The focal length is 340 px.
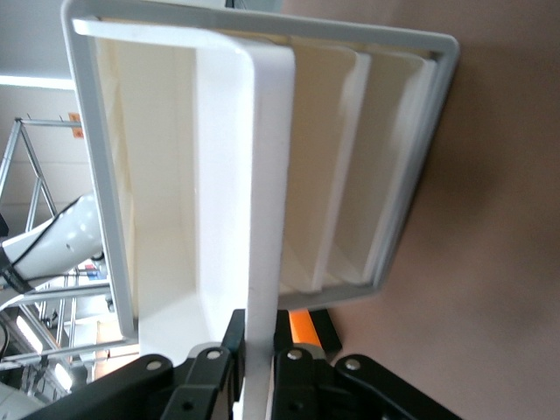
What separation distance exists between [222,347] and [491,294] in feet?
0.804

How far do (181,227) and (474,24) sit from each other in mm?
367

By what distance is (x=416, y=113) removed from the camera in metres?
0.306

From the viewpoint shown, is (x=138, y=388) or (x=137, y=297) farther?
(x=137, y=297)

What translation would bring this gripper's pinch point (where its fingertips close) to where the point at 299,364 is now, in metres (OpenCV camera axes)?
(0.016, -0.012, -0.051)

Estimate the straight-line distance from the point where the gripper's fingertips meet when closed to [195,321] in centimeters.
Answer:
20.3

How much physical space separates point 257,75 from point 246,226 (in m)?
0.048

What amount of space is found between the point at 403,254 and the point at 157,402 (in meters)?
0.313

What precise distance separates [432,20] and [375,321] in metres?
0.334

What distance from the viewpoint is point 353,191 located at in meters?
0.354

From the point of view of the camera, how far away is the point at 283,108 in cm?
10.0

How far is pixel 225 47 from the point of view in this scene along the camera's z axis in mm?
105

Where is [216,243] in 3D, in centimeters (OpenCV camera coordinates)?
(-5.5, 2.5, 28.2)

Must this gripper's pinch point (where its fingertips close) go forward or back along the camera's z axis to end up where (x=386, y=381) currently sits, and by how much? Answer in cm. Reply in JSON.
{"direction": "back", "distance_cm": 6.1}

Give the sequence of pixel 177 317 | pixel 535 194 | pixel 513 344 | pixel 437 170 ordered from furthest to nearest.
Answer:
pixel 177 317, pixel 437 170, pixel 513 344, pixel 535 194

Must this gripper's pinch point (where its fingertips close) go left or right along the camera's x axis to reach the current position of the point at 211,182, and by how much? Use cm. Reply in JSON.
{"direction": "left", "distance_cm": 4.8}

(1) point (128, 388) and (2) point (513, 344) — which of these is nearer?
(1) point (128, 388)

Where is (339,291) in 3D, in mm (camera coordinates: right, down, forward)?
(66, 91, 396)

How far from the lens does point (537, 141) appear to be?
0.237 metres

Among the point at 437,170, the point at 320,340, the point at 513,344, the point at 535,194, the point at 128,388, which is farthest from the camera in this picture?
the point at 320,340

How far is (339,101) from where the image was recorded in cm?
29.1

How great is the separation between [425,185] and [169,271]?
0.959 ft

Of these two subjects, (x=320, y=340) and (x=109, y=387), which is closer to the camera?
(x=109, y=387)

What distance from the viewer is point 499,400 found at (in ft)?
0.893

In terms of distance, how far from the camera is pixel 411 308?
0.360 m

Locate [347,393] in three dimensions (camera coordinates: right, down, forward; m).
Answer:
(0.020, 0.056, 0.106)

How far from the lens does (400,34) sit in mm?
259
